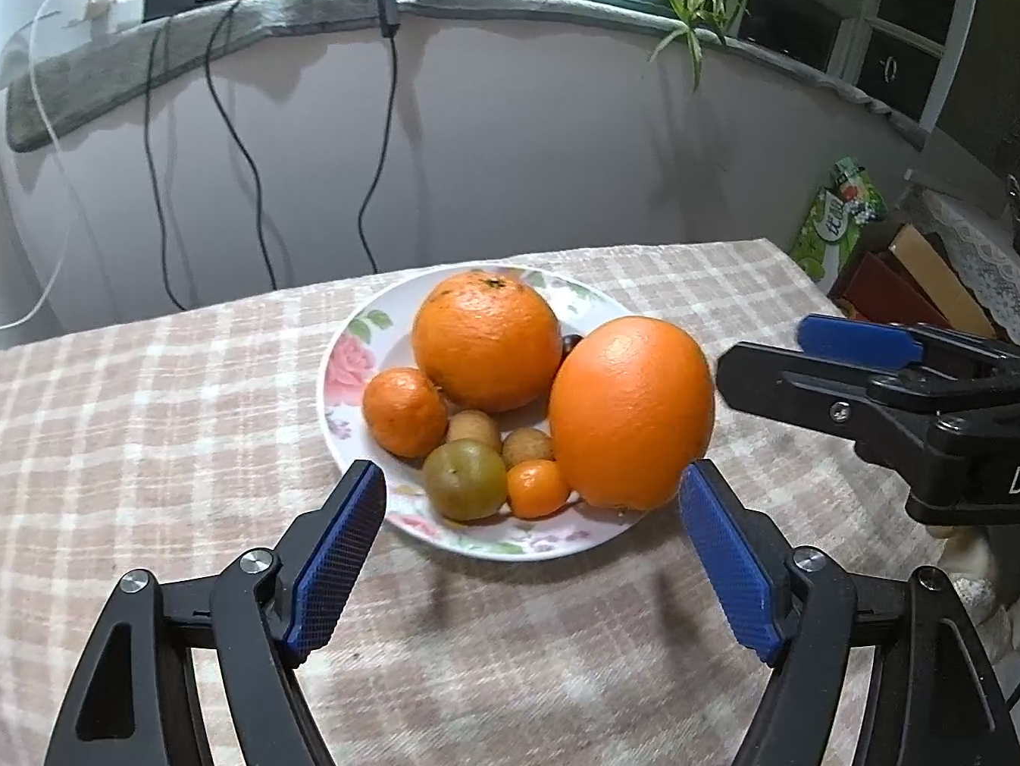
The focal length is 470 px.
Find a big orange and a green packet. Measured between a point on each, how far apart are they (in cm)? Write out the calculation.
Big orange: pixel (632, 397), depth ≈ 15.7 cm
Green packet: pixel (846, 205), depth ≈ 64.6 cm
Offset across the image ≈ 56.7 cm
Depth offset = 64.6 − 15.7 = 48.9 cm
Total distance = √(offset across the image² + depth offset²) = √(56.7² + 48.9²) = 74.9 cm
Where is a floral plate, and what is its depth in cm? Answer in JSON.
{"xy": [371, 342], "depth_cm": 23.6}
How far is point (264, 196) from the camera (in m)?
0.402
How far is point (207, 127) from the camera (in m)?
0.326
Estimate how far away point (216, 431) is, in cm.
20.5
